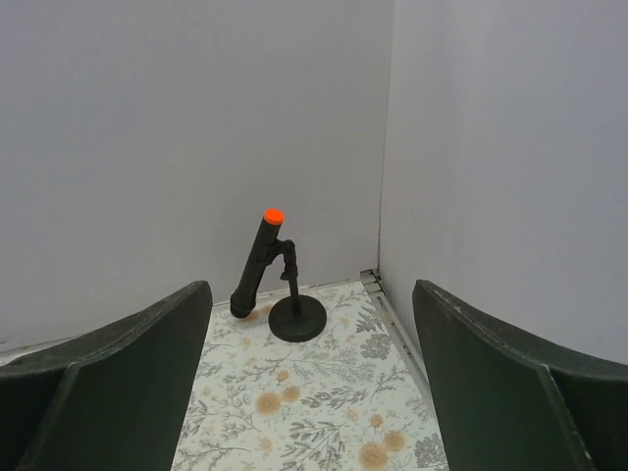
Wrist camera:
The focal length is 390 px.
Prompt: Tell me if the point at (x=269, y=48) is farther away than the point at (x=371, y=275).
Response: No

